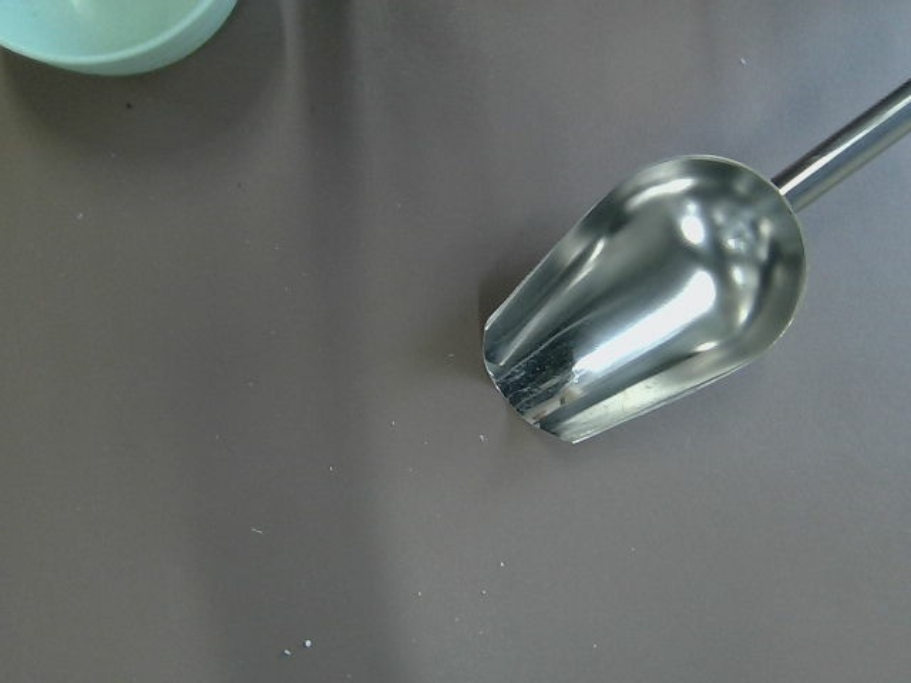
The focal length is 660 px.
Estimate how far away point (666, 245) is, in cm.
29.6
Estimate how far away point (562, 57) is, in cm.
32.2
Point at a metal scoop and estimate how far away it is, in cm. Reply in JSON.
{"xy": [672, 285], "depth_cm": 29.7}
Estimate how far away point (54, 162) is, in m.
0.318
